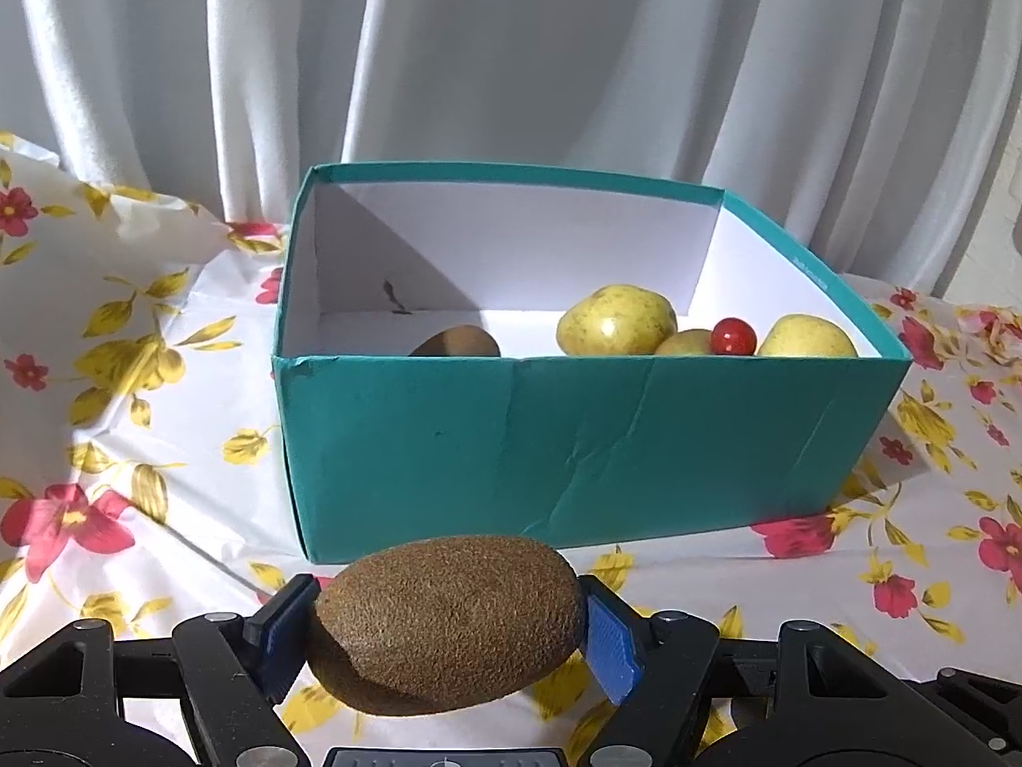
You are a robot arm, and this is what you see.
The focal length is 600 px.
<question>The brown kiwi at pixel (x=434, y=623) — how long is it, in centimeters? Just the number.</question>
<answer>5.9</answer>
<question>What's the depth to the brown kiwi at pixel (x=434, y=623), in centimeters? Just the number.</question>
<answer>11.6</answer>
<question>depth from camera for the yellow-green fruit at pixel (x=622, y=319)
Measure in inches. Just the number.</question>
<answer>12.8</answer>
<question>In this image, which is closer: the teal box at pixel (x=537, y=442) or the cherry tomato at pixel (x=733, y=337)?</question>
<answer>teal box</answer>
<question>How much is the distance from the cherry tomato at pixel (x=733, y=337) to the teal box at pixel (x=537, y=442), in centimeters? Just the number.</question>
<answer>14.4</answer>
